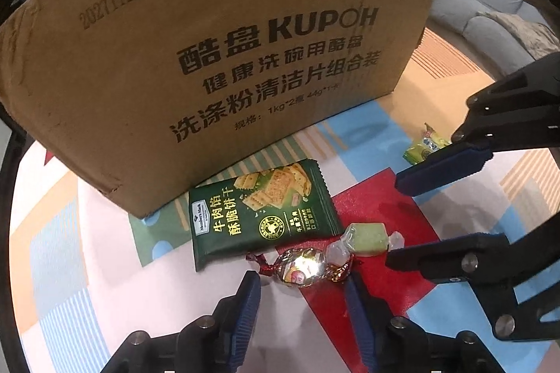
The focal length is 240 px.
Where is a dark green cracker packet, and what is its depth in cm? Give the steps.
Location: (262, 209)
Endpoints: (190, 229), (329, 195)
Apparent span = sqrt((329 - 190)^2 + (229 - 195)^2) = 143 px
Real span: about 8.5 cm
Distance = focal length * real span / apparent span = 240 * 8.5 / 143 = 14.3 cm
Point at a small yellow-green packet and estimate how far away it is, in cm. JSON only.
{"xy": [424, 145], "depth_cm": 15.7}
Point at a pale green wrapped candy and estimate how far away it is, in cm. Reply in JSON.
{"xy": [366, 239], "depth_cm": 13.3}
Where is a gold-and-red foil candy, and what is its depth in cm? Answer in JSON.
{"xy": [303, 267], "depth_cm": 12.3}
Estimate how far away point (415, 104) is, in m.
0.188
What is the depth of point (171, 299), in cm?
12.5
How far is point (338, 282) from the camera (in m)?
0.132
